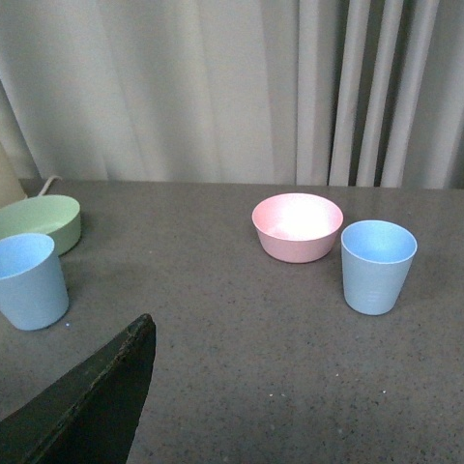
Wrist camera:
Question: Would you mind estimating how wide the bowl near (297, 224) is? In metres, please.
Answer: 0.110

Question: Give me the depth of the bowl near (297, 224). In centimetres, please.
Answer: 55.9

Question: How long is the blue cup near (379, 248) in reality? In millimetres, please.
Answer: 102

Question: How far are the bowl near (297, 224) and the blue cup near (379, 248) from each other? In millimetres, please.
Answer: 155

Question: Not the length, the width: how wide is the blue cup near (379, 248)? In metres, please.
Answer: 0.066

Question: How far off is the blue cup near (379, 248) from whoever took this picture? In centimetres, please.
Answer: 43.5

